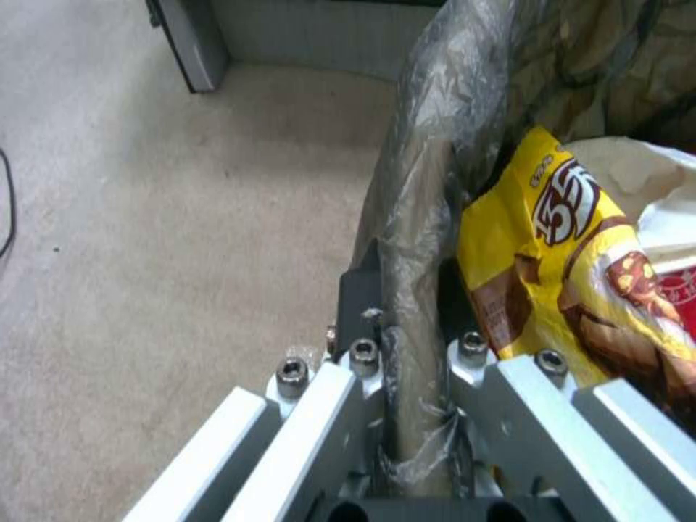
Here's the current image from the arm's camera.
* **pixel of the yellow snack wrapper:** (573,269)
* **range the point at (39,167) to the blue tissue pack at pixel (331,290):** Blue tissue pack not found
